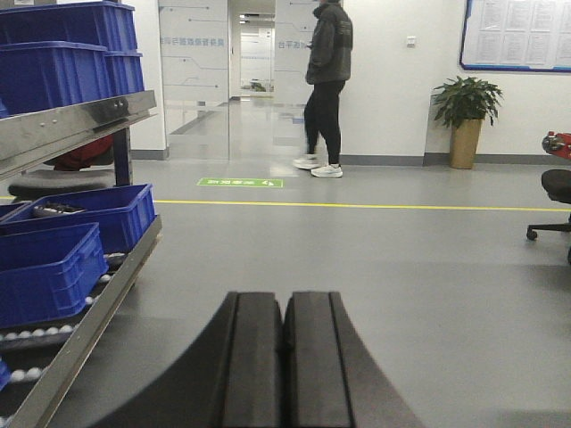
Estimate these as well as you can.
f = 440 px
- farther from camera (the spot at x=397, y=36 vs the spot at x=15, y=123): The spot at x=397, y=36.
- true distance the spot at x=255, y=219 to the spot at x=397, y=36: 2.57 meters.
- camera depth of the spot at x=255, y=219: 2.91 meters.
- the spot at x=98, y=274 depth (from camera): 1.35 meters.
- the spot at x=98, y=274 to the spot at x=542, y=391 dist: 1.46 meters.
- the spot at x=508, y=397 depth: 1.39 meters.
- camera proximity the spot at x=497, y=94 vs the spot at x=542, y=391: The spot at x=542, y=391.
